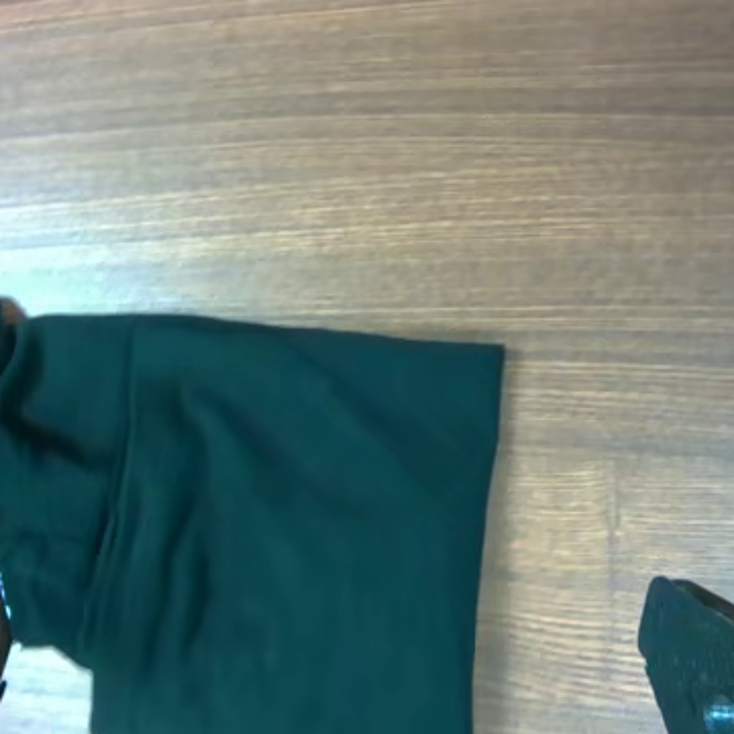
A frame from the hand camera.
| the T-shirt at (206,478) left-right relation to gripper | Left. |
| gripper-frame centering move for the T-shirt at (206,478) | Left 6.6 centimeters; down 11.4 centimeters. |
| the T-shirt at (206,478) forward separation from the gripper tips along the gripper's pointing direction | 20.0 centimeters. |
